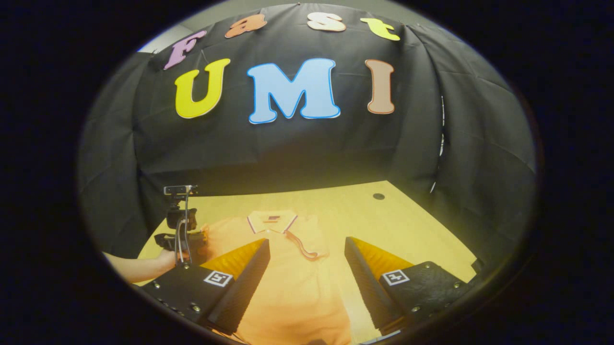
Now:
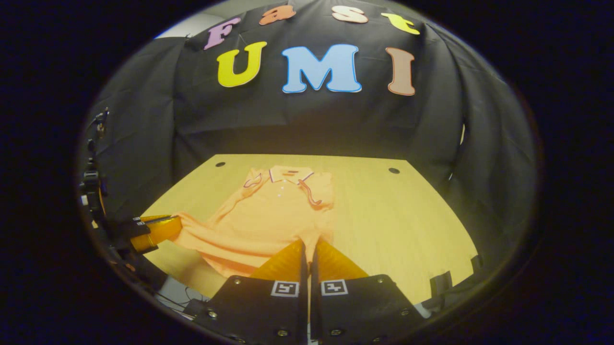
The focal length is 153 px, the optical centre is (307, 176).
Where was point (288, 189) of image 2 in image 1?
[274, 240]
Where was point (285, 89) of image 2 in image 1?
[252, 119]
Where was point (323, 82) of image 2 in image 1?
[296, 107]
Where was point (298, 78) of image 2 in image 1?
[266, 105]
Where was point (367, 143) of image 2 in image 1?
[346, 171]
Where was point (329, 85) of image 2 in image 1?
[303, 111]
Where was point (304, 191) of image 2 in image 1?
[293, 242]
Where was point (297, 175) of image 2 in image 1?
[280, 222]
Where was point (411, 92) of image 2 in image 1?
[391, 109]
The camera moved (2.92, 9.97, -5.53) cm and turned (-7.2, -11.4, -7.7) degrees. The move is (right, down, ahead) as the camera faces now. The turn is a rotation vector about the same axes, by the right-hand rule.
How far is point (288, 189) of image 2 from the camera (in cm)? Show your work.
Match in image 1: (274, 240)
Lens distortion: too large to triangulate
Estimated depth ~ 47.0 cm
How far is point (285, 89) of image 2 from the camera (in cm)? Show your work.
Match in image 1: (252, 119)
Lens distortion: too large to triangulate
Estimated depth ~ 55.7 cm
